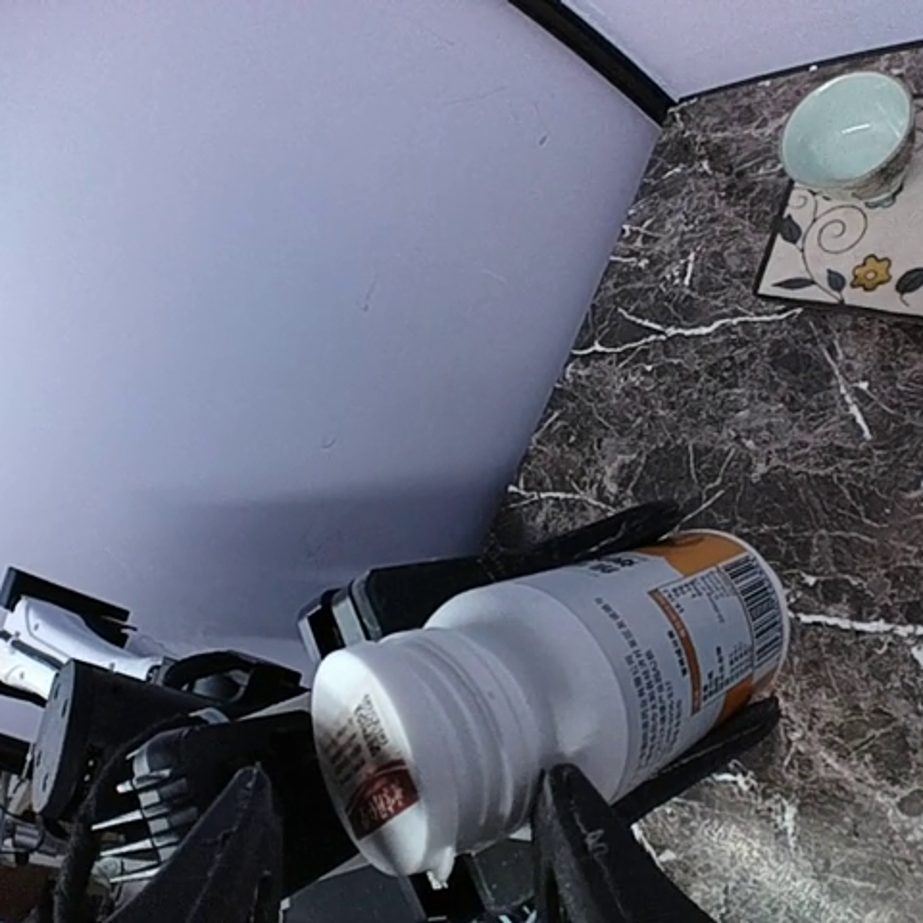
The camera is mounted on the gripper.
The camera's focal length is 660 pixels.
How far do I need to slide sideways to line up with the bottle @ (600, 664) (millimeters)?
Right by 32 mm.
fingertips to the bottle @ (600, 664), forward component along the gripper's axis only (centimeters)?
1.5 cm.
